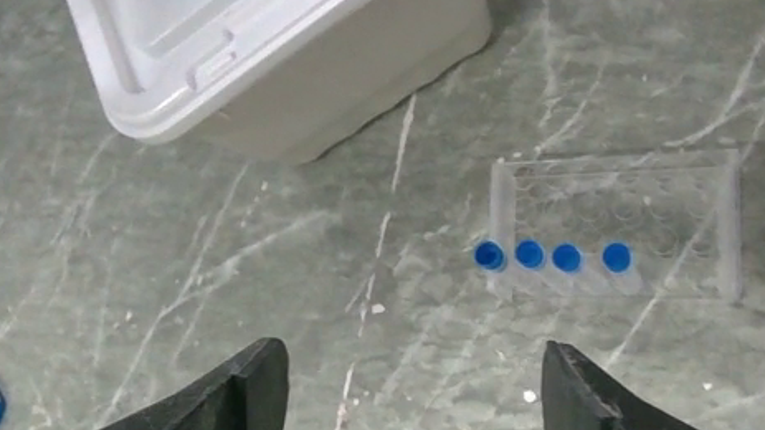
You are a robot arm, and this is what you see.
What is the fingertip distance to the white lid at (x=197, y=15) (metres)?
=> 0.270 m
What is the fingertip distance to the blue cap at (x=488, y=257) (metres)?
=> 0.207 m
